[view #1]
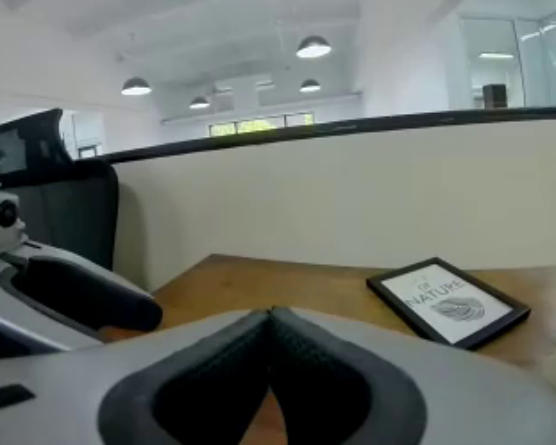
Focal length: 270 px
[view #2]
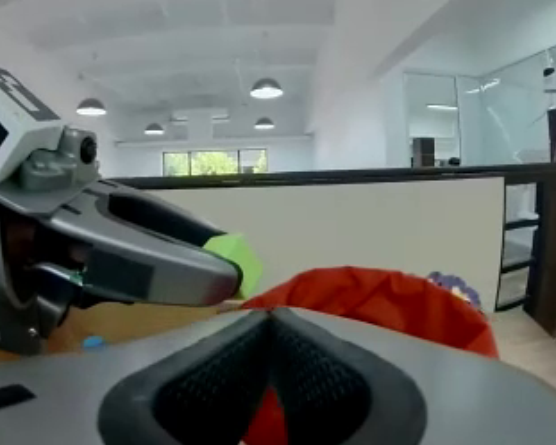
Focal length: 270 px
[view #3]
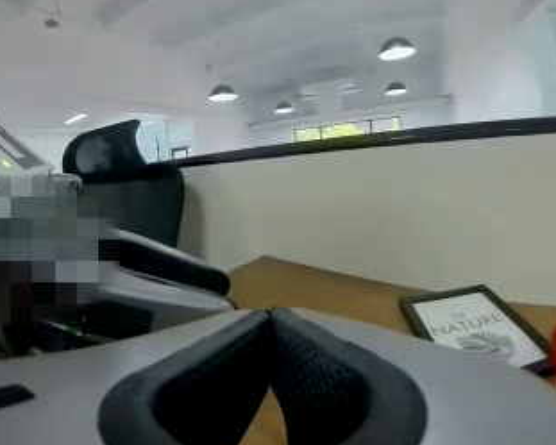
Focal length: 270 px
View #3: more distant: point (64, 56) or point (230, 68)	point (230, 68)
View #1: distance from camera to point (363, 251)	0.62 m
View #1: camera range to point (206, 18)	3.70 m
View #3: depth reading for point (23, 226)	0.10 m
